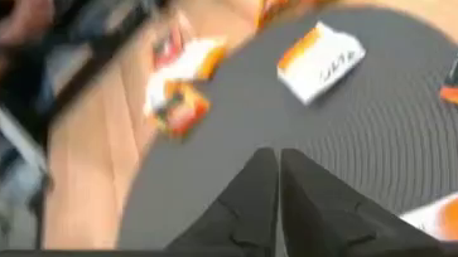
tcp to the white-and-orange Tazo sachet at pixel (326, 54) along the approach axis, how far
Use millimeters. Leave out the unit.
252

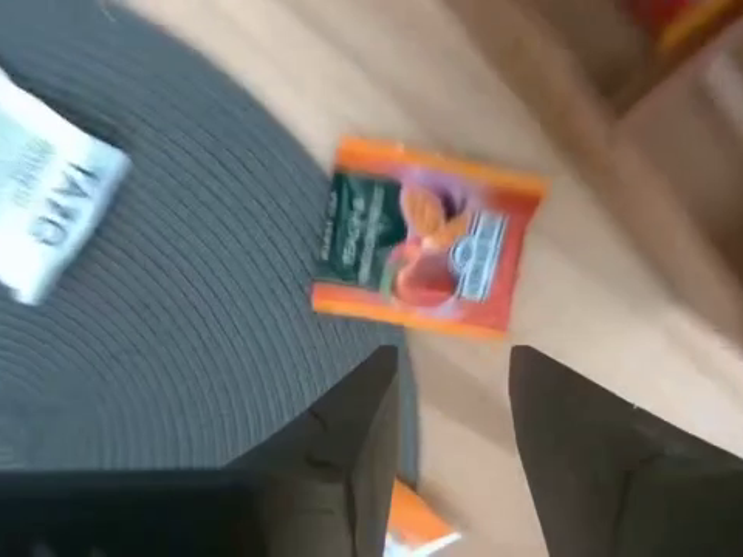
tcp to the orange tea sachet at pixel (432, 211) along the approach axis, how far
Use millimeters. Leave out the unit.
85

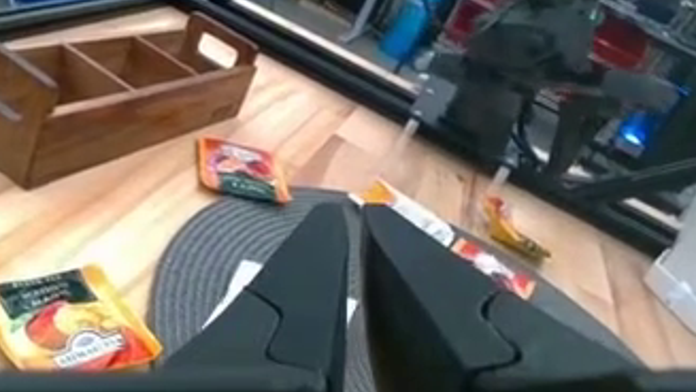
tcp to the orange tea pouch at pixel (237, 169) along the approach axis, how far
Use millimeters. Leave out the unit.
360

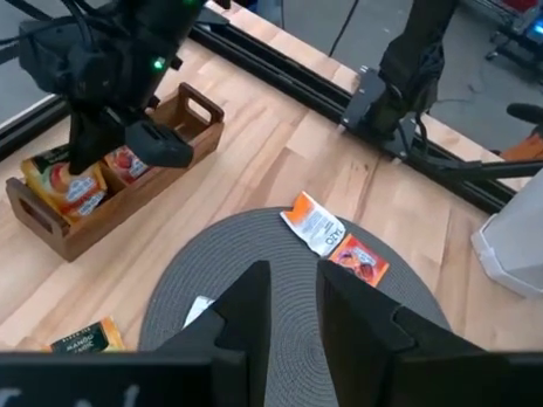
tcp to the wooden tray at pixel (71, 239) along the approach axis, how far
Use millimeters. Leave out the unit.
224

